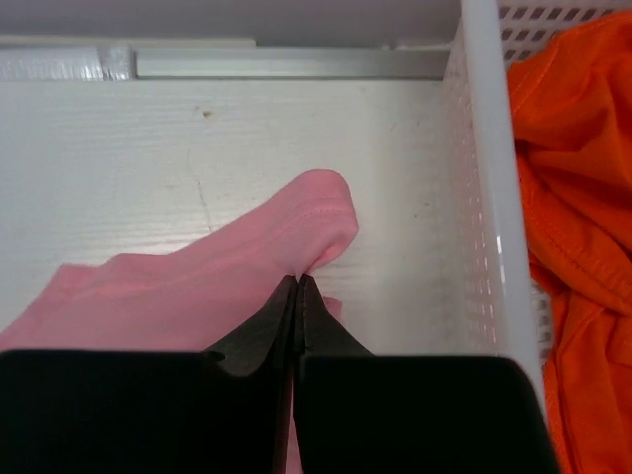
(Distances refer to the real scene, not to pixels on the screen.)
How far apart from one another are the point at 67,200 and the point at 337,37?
0.194 metres

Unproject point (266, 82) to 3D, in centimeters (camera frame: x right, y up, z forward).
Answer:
(-3.0, 9.4, 24.0)

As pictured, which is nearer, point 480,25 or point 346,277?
point 480,25

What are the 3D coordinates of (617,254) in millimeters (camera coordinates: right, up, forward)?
(156, -9, 200)

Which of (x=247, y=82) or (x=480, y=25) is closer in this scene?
(x=480, y=25)

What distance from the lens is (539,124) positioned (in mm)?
209

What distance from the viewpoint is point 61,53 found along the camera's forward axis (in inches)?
9.19

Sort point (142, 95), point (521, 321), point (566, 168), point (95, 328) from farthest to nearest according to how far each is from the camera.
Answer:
point (142, 95), point (566, 168), point (95, 328), point (521, 321)

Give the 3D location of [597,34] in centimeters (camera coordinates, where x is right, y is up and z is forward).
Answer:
(14.5, 10.4, 20.2)

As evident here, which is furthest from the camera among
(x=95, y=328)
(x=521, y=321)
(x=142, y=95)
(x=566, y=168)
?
(x=142, y=95)

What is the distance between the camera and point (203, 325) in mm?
155

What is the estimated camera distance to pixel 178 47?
0.809 ft

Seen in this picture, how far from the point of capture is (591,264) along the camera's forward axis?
20.4cm

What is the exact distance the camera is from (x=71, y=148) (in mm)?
220

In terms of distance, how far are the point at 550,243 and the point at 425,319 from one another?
8.1 centimetres

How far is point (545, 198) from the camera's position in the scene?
0.222 m

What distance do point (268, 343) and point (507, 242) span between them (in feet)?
0.300

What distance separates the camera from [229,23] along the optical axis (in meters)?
0.243

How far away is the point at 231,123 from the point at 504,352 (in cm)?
18.7

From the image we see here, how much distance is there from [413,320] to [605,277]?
0.102 m

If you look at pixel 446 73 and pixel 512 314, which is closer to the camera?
pixel 512 314

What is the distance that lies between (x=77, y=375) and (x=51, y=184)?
22.7 cm

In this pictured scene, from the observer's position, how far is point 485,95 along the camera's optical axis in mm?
139
